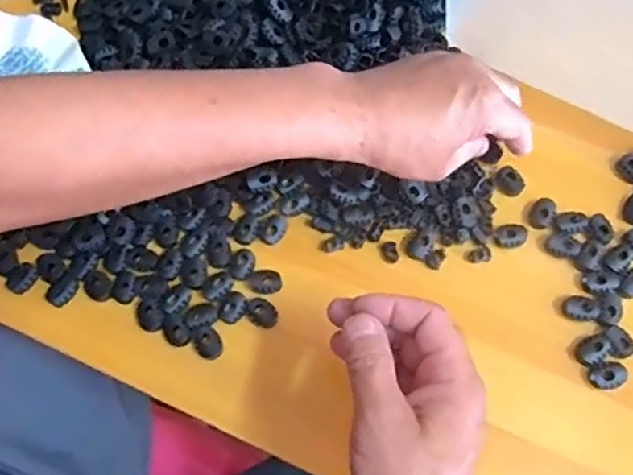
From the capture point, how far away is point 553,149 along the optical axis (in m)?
0.470

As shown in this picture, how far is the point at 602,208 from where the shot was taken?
1.495 feet

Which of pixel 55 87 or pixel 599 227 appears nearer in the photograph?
pixel 55 87

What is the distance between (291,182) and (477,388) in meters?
0.215

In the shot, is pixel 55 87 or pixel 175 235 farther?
pixel 175 235

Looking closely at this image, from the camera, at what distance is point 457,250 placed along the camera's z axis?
448 mm

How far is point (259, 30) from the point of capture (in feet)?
1.530

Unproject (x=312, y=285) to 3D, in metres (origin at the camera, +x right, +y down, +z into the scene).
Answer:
(-0.003, 0.033, 0.441)

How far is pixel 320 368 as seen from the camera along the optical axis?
1.388 feet

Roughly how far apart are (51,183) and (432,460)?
22.3cm

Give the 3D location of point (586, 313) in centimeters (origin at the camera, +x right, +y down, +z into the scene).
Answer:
(17.9, 5.0, 42.4)

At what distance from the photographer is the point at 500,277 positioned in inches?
17.43

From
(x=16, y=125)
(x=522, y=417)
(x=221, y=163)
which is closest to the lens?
(x=16, y=125)

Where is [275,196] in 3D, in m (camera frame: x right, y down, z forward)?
(-0.030, -0.030, 0.463)

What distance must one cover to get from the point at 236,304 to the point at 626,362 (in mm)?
259

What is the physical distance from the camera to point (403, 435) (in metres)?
0.297

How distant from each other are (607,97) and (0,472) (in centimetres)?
53.5

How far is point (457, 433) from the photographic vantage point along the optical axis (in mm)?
300

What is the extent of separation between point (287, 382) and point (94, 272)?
0.502 ft

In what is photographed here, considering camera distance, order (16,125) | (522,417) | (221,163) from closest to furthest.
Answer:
(16,125), (221,163), (522,417)

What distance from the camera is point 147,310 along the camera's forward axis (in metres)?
0.432

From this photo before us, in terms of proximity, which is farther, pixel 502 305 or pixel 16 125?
pixel 502 305

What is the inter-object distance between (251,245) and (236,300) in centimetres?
4.2
